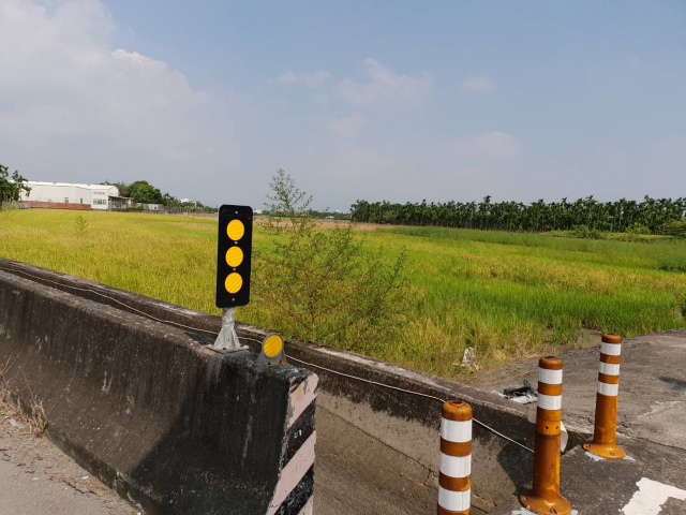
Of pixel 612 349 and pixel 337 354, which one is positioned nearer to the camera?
pixel 612 349

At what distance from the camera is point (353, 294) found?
5215mm

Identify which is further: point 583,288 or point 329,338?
point 583,288

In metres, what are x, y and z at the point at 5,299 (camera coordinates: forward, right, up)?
(5.12, -3.30, -0.41)

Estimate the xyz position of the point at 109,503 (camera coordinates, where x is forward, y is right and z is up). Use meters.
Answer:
(2.91, -1.30, -1.37)

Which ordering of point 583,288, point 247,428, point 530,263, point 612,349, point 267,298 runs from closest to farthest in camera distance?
1. point 247,428
2. point 612,349
3. point 267,298
4. point 583,288
5. point 530,263

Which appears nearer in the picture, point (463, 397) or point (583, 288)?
point (463, 397)

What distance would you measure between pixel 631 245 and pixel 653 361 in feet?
128

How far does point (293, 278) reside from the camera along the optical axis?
498 cm

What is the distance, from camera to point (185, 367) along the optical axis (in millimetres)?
3018

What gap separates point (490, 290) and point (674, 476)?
8161 millimetres

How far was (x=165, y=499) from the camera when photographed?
2.73 meters

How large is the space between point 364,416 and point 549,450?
4.57 ft

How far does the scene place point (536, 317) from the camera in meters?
8.25

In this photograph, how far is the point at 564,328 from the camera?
7602mm

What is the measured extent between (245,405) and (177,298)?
5.26 metres

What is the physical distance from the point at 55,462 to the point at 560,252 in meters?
29.1

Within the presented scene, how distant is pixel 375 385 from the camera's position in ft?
11.8

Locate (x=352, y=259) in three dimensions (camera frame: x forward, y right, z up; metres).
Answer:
(5.51, 0.10, -0.02)

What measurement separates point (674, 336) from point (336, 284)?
5626 mm

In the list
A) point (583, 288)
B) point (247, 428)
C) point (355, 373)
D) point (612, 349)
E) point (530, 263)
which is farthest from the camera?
point (530, 263)

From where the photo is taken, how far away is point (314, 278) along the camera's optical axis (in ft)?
16.6

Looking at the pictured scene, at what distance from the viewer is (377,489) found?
339 cm
